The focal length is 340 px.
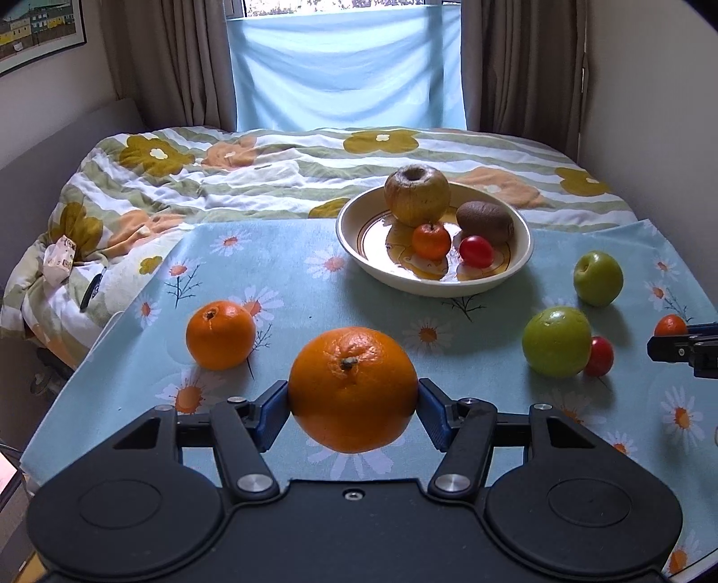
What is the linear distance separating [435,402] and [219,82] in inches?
67.67

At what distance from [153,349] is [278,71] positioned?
61.43 inches

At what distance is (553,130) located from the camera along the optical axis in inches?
45.29

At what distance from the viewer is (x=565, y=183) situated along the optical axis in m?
0.832

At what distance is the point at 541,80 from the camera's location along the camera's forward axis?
1.012 metres

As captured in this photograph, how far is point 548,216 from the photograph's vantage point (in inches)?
27.28

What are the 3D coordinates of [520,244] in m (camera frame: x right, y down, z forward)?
(0.168, -0.068, 0.303)

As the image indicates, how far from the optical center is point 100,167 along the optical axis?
861 mm

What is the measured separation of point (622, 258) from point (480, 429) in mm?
391

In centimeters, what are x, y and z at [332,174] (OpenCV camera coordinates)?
(-6.2, -39.9, 92.0)

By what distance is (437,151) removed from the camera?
0.978m

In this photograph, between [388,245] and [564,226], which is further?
[564,226]

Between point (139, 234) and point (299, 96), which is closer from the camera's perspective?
point (139, 234)

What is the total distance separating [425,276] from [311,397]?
0.669 ft

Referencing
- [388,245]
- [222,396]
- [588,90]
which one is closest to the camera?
[222,396]

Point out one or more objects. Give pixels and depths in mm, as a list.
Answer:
- brown kiwi [485, 222]: 313 mm
- big yellow-brown apple [418, 193]: 316 mm
- small red tomato [476, 251]: 293 mm
- tiny orange-red fruit [431, 240]: 303 mm
- daisy-printed pale blue cloth [287, 278]: 326 mm

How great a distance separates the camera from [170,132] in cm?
116.7

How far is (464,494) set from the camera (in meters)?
0.057
